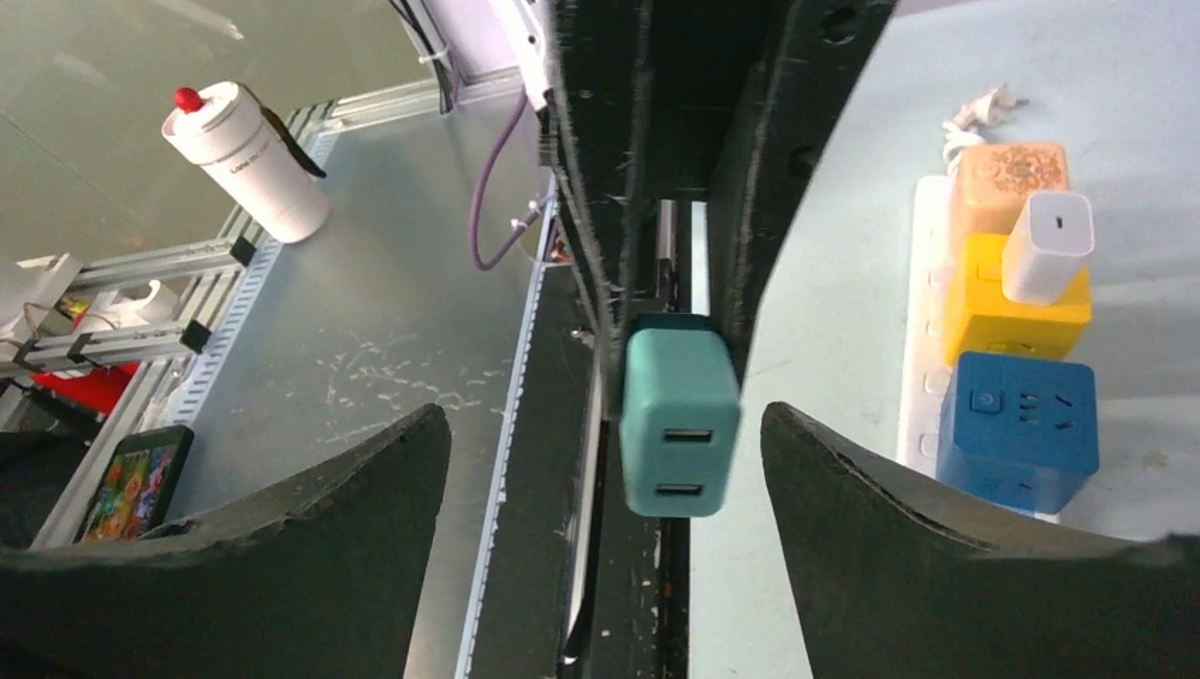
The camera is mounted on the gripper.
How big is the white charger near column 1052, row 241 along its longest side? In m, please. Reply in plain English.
At full length, the white charger near column 1052, row 241 measures close to 0.06 m.
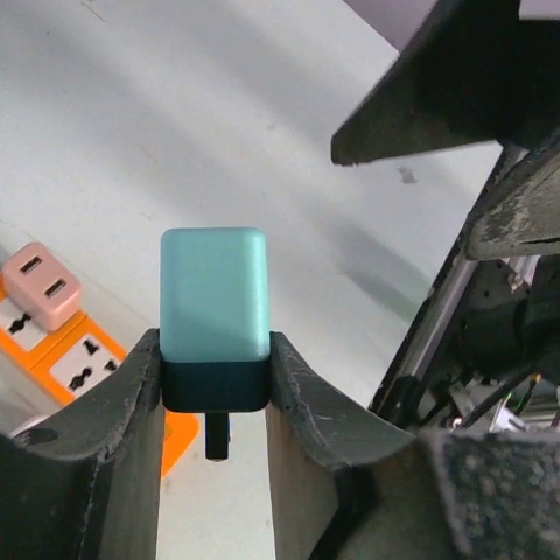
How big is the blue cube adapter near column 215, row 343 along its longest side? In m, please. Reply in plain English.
At full length, the blue cube adapter near column 215, row 343 measures close to 0.04 m.
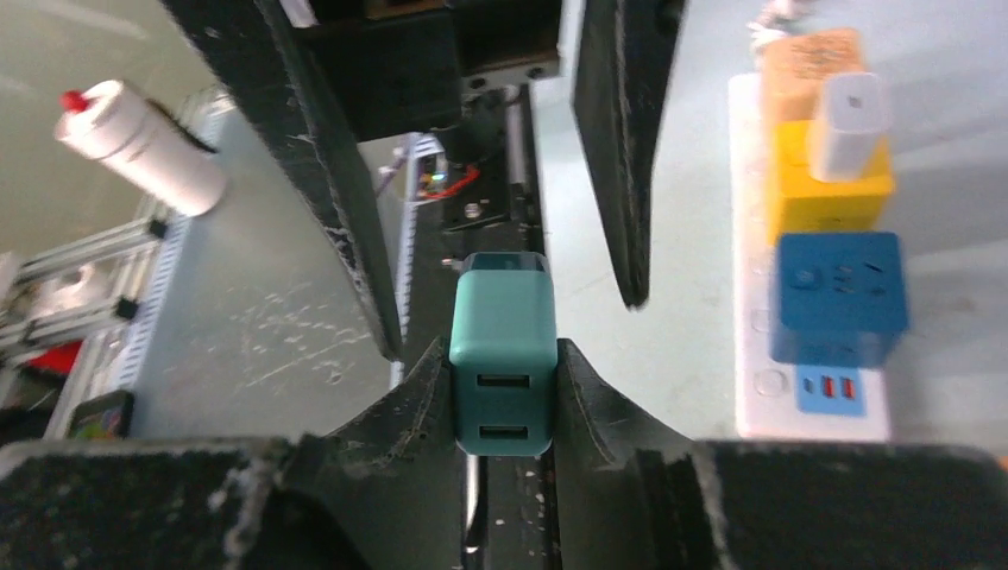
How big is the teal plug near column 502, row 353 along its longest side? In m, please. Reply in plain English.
At full length, the teal plug near column 502, row 353 measures close to 0.05 m.
